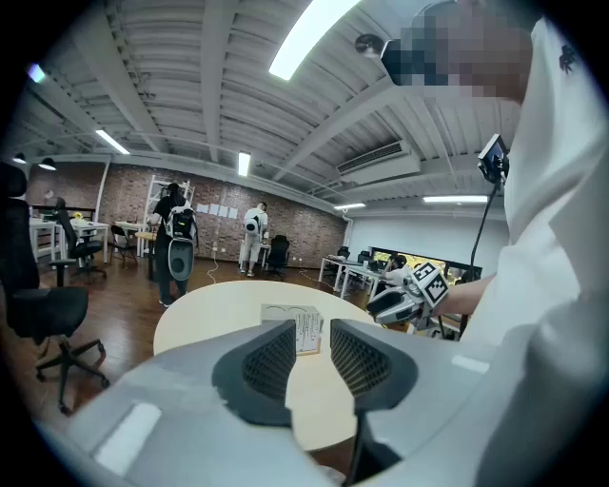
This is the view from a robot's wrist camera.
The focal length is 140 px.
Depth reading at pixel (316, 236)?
5.11 meters
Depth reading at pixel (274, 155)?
2.96 meters
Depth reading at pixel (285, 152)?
2.80 meters
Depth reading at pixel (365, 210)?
4.62 meters
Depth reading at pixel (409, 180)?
2.26 meters
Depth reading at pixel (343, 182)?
3.34 meters
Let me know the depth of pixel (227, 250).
3.84 meters
